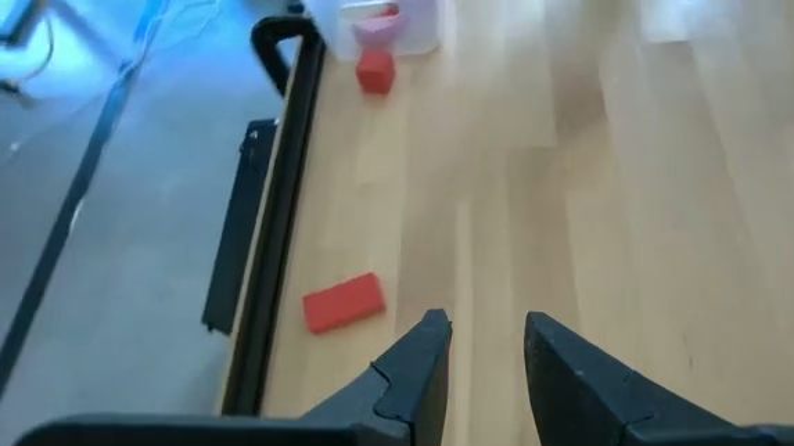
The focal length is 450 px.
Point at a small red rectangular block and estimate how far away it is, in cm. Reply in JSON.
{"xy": [349, 302], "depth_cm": 35.2}
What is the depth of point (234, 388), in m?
0.332
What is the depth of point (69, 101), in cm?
182.5
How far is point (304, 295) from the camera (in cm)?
37.3
